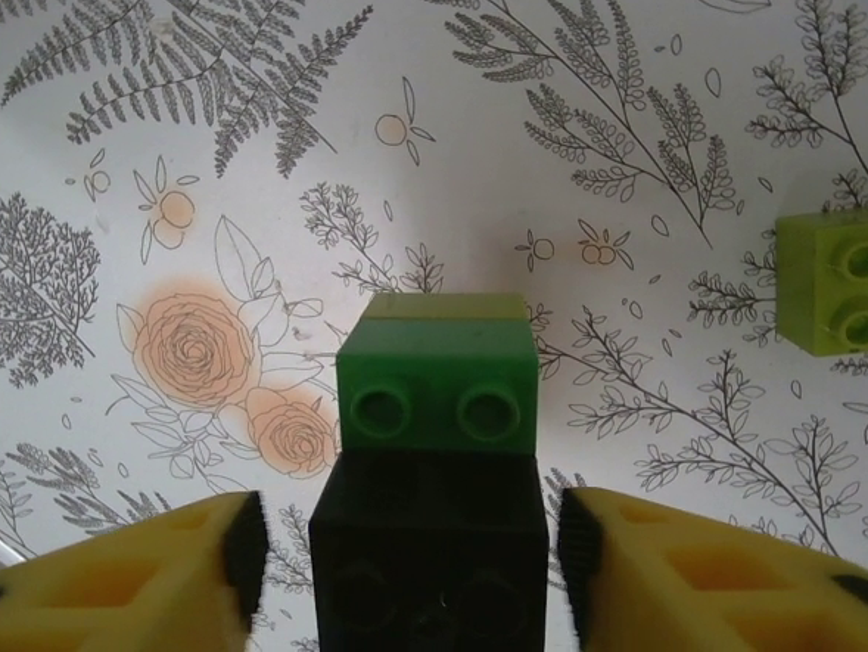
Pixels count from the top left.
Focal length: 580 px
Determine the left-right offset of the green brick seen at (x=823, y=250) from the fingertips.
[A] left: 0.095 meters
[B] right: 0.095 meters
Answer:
[B] right: 0.095 meters
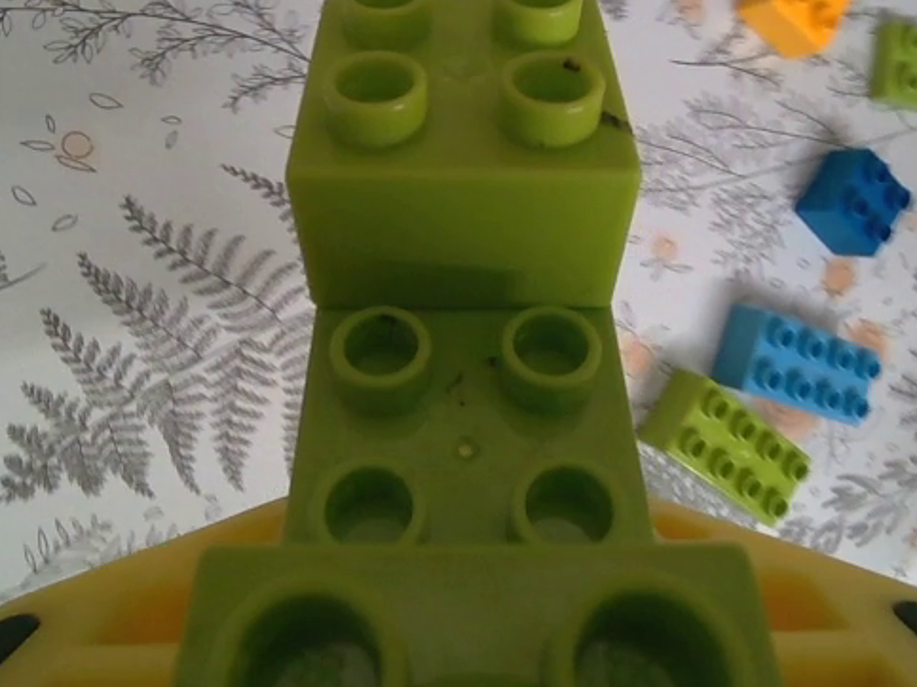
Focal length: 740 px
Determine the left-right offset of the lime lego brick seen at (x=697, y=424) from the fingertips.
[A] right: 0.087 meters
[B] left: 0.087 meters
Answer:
[A] right: 0.087 meters
